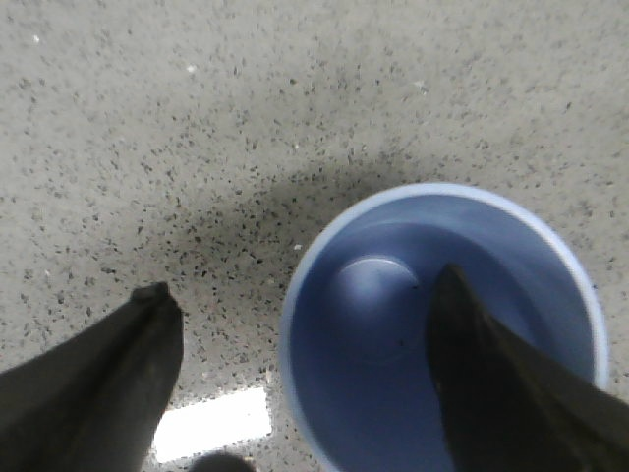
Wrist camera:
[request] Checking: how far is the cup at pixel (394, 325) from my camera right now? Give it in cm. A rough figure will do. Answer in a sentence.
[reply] The estimated depth of the cup at pixel (394, 325) from the camera is 22cm.
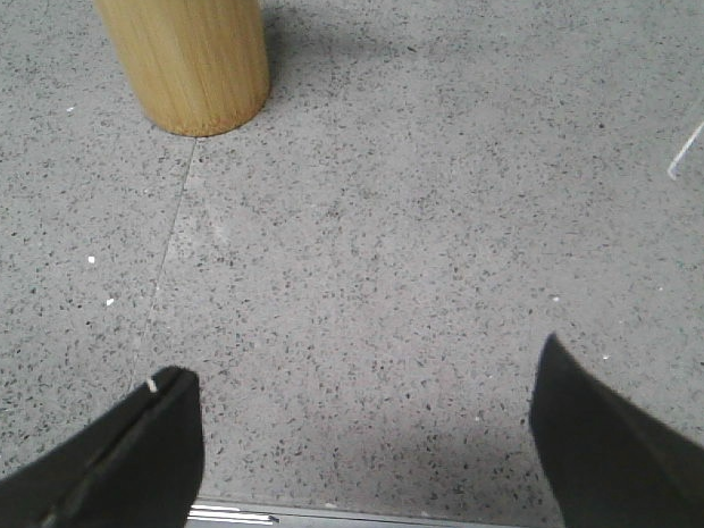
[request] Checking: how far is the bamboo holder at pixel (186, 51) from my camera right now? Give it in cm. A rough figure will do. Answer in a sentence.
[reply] The estimated depth of the bamboo holder at pixel (186, 51) from the camera is 27cm.
